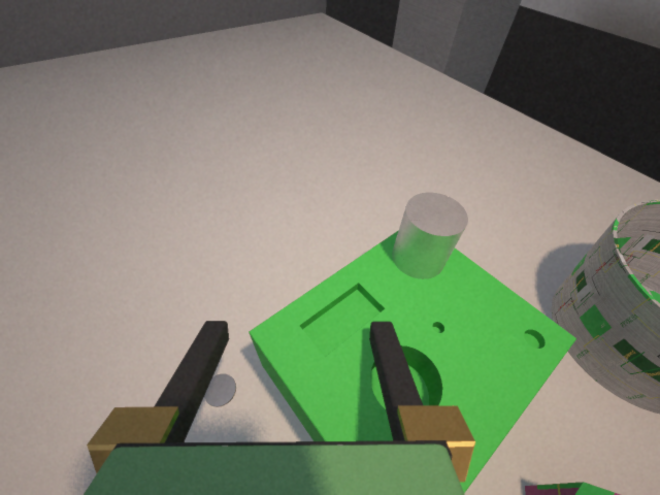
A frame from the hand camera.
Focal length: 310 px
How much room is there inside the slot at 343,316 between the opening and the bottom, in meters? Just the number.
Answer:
0.009
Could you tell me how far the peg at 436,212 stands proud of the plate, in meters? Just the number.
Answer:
0.044
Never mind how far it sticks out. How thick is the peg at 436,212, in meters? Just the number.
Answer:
0.036
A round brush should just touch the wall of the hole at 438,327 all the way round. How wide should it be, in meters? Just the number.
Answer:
0.007
